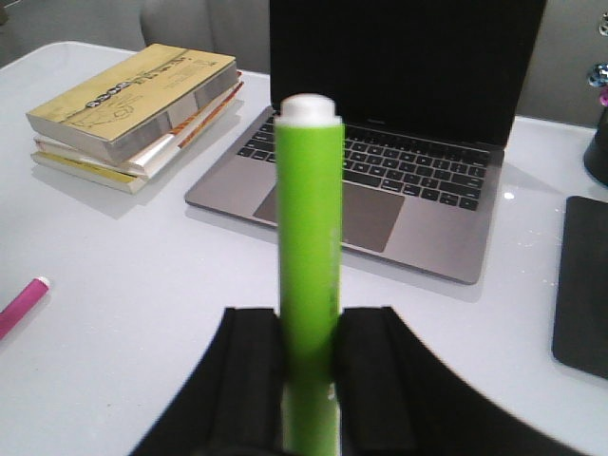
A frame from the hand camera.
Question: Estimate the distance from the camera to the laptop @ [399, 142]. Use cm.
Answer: 55.2 cm

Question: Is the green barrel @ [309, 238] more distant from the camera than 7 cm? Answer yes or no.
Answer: Yes

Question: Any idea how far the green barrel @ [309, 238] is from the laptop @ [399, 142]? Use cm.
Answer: 47.5 cm

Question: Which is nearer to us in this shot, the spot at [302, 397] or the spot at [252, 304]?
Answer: The spot at [302, 397]

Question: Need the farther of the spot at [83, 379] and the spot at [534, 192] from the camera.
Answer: The spot at [534, 192]

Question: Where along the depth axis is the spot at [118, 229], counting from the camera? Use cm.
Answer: 47.8 cm

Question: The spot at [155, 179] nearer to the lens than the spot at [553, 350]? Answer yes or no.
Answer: No

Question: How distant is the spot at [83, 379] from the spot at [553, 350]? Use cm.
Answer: 35.7 cm

